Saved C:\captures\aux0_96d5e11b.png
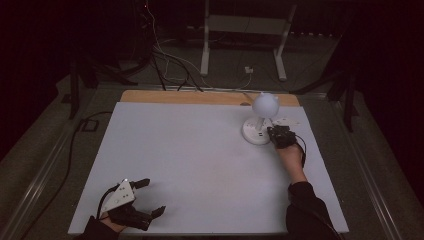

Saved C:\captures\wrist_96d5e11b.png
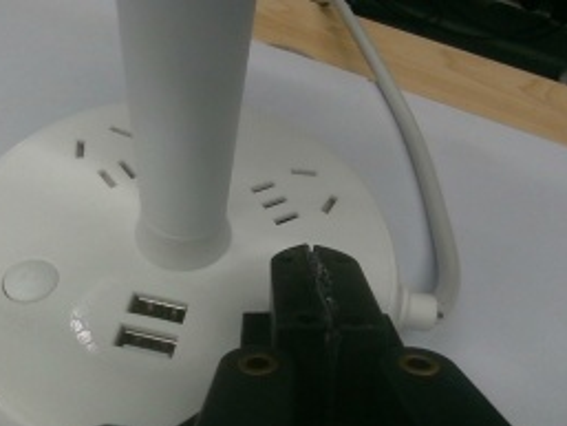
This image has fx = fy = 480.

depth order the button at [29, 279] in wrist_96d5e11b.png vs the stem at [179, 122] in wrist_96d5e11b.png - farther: The button
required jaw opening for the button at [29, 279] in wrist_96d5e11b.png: 1.2 centimetres
